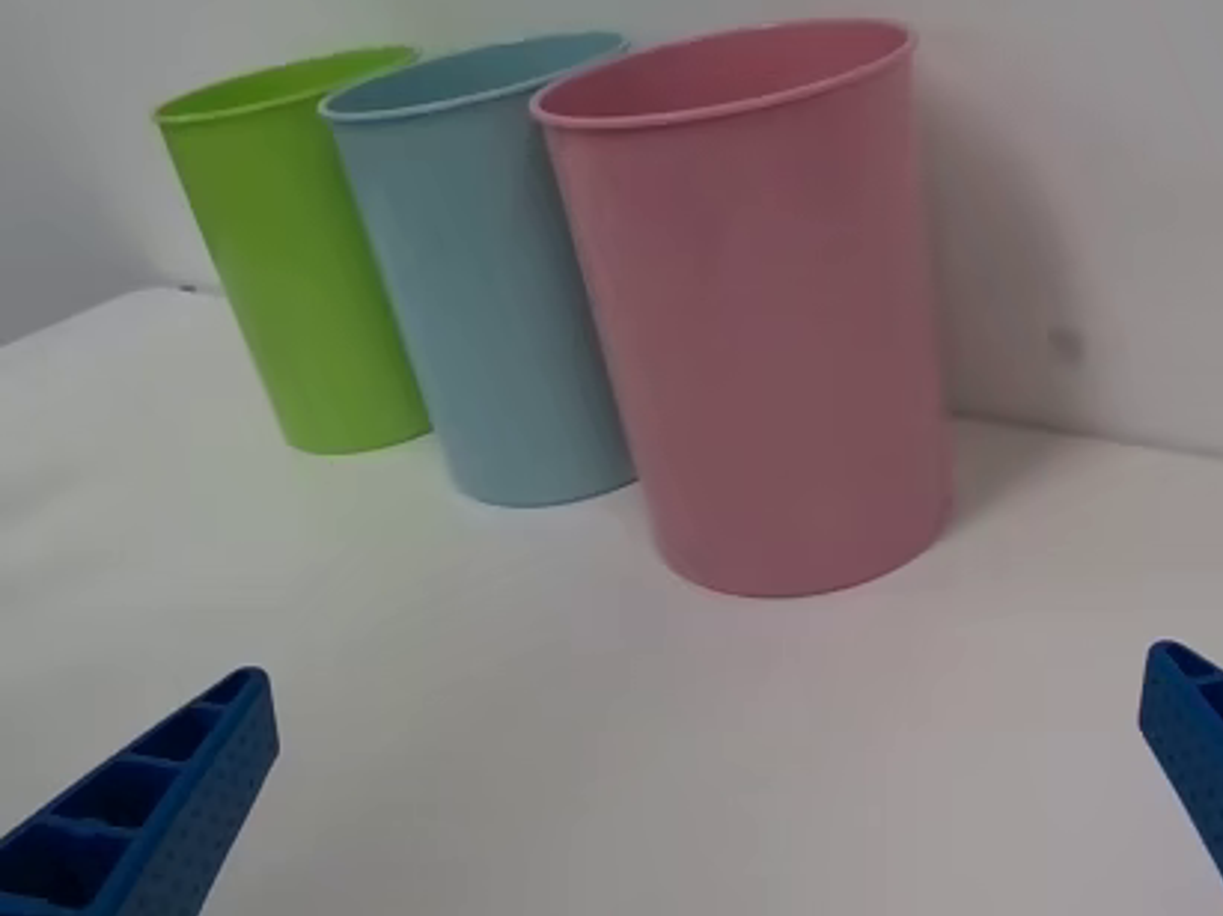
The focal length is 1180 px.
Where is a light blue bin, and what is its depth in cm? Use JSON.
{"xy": [462, 215], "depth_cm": 55.8}
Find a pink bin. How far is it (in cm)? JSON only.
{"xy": [751, 254], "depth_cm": 44.8}
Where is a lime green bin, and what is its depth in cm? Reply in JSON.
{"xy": [260, 176], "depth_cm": 65.3}
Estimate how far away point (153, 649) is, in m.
0.572
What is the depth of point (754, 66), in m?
0.561
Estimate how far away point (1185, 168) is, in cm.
51.2
